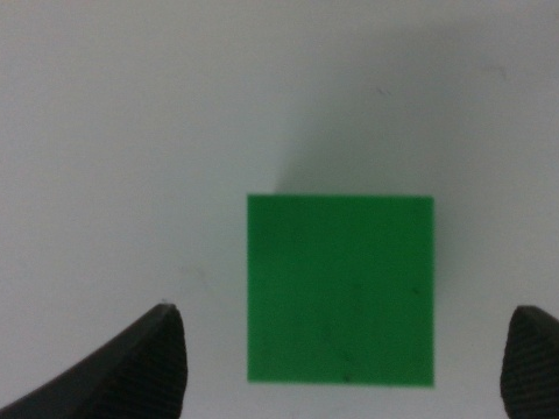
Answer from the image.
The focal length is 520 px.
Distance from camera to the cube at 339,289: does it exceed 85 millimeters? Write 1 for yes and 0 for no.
1
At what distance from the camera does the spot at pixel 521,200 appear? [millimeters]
175 millimeters
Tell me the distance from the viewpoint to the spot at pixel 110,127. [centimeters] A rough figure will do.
19 centimeters
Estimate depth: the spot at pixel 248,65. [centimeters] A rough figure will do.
18 centimeters
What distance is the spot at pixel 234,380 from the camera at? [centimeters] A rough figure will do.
18 centimeters
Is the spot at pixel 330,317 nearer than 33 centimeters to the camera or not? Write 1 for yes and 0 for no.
1
